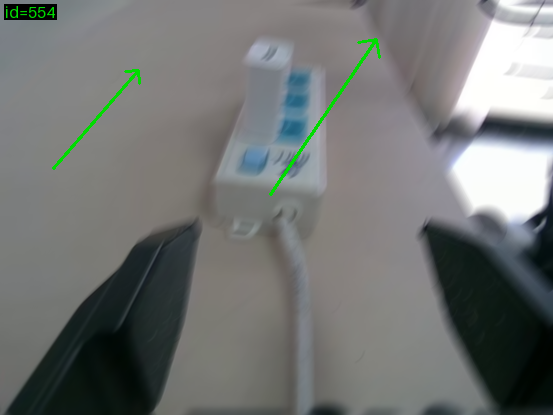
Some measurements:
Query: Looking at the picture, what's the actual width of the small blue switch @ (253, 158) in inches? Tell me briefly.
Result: Something like 0.5 inches.
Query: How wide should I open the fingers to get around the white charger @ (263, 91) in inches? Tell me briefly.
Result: Probably around 0.9 inches.
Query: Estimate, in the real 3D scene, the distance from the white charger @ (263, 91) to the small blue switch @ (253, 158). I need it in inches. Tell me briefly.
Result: 1.5 inches or so.
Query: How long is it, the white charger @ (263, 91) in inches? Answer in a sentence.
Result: I'd put the white charger @ (263, 91) at 2.2 inches.
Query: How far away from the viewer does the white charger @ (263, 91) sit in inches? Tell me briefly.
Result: 7.1 inches, roughly.
